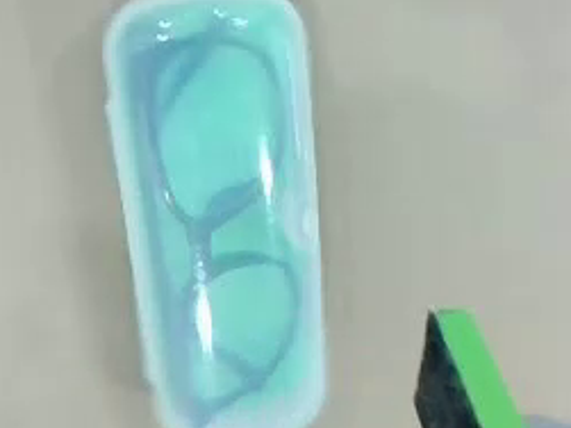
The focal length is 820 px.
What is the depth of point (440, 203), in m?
0.297
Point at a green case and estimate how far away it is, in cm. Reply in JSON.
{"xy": [214, 244], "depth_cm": 25.4}
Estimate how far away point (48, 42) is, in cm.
24.9
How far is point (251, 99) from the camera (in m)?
0.247
